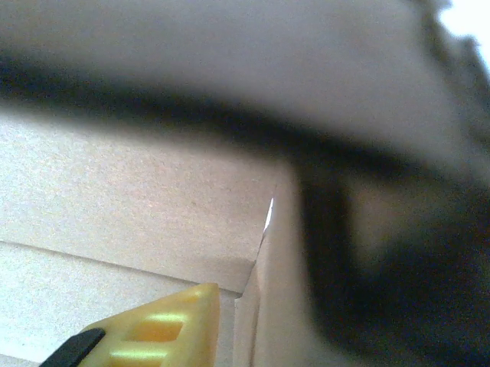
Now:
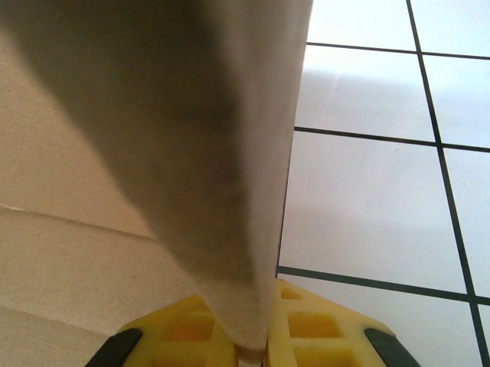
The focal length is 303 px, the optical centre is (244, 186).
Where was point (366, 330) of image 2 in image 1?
on the gripper
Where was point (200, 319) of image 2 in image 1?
on the gripper
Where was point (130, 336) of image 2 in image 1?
on the gripper
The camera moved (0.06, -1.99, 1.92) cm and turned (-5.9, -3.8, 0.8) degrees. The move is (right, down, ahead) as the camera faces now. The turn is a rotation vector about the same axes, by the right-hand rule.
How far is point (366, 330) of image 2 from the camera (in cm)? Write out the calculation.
In image 1: it moves with the camera, so can't triangulate
Depth ≈ 6.2 cm
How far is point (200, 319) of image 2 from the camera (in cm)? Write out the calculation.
In image 1: it moves with the camera, so can't triangulate
Depth ≈ 7.0 cm
